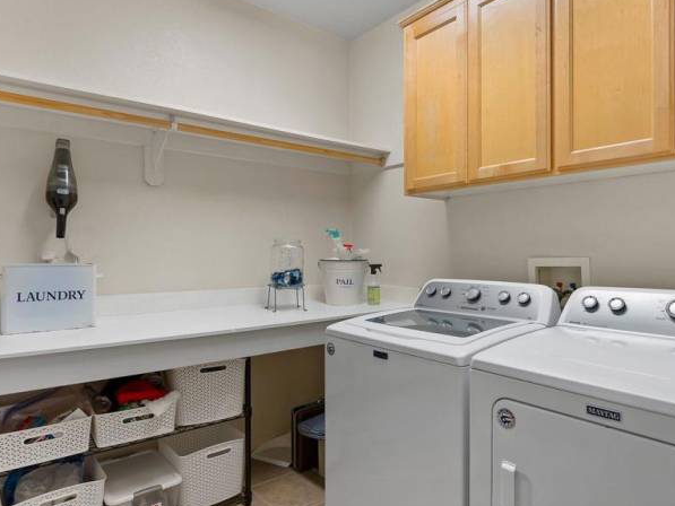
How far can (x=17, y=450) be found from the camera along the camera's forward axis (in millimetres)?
1516

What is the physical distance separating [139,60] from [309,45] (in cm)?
108

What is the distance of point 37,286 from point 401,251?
1804mm

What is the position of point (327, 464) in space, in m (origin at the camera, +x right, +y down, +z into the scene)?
(-0.04, 0.84, 1.68)

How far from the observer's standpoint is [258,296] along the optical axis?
256cm

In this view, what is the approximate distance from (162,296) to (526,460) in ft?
6.09

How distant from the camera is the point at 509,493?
104 centimetres

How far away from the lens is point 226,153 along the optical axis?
2.46 meters

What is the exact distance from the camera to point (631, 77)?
4.20 feet

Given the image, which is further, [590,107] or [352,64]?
[352,64]

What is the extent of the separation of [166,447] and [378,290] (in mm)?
1325

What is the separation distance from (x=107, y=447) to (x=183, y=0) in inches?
87.0

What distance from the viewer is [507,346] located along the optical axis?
48.2 inches

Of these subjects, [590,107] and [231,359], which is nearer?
[590,107]

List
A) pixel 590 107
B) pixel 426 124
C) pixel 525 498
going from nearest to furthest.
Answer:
pixel 525 498, pixel 590 107, pixel 426 124

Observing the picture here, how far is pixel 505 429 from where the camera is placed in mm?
1062

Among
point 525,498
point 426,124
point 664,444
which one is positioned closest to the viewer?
point 664,444

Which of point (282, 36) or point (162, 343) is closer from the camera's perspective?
point (162, 343)

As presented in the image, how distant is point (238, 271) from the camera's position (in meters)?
2.51

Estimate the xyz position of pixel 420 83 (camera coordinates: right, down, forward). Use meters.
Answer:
(0.40, -0.83, 2.01)

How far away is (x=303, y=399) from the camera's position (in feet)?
8.95

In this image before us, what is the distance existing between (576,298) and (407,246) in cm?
118

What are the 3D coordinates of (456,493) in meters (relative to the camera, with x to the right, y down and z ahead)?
(0.34, 0.69, 1.18)
